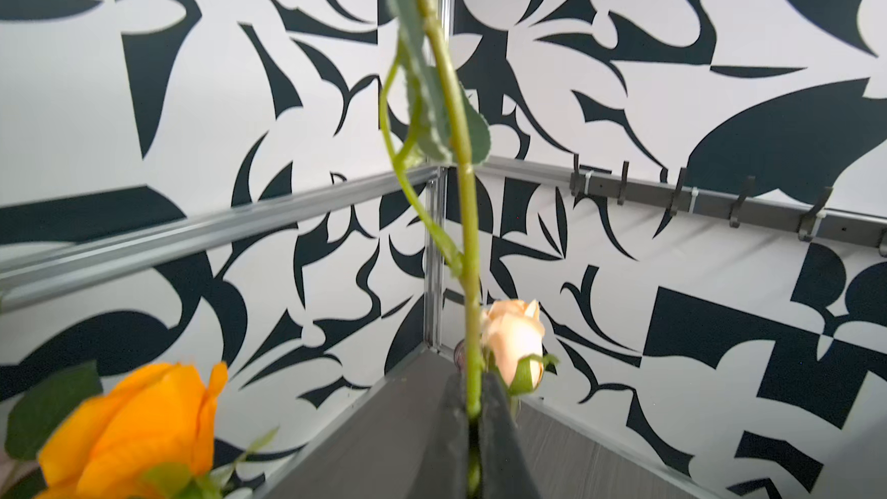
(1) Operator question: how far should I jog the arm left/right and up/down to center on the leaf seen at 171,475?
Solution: 13.6 cm to the left and 8.7 cm down in the end effector's frame.
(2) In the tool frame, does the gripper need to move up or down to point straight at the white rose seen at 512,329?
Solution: In the gripper frame, pointing straight at the white rose seen at 512,329 requires the gripper to move down.
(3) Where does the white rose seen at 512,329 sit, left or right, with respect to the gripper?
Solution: Right!
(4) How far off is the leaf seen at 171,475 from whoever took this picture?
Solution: The depth is 15.6 cm.
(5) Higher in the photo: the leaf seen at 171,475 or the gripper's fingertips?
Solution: The gripper's fingertips are higher in the photo.
